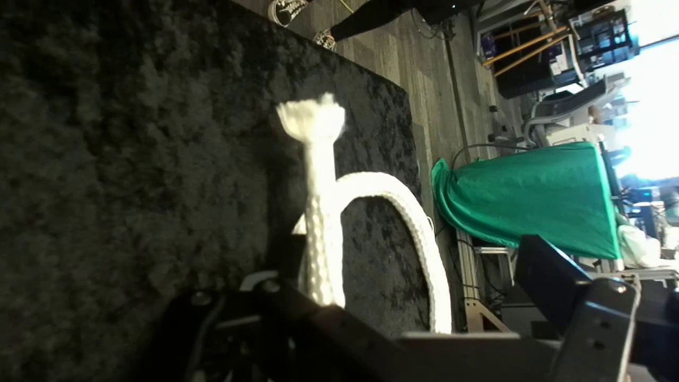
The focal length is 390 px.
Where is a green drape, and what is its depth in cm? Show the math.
Position in the image: (531, 196)
Endpoints: (444, 219), (610, 199)
Apparent span = sqrt((610 - 444)^2 + (219 - 199)^2) = 167 px
Actual span ≈ 75.2 cm
Depth = focal length * actual span / apparent span = 390 * 75.2 / 167 = 175.6 cm
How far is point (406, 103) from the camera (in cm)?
27.6
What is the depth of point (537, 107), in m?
3.009
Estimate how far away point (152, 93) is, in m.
0.130
